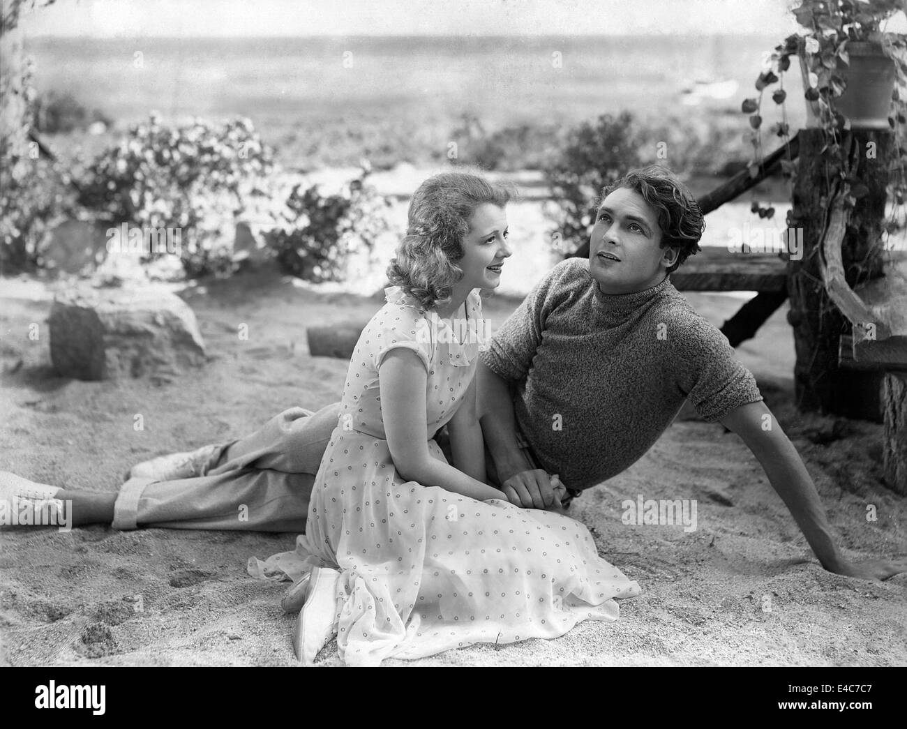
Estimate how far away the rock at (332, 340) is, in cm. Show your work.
Endpoints: (305, 332), (362, 332)
Physical size ≈ 25.1 cm
Size in pixels = 362 - 305 = 57 px
Focal length ≈ 930 px
Distance from the camera = focal length * physical size / size in pixels = 930 * 25.1 / 57 = 409.5 cm
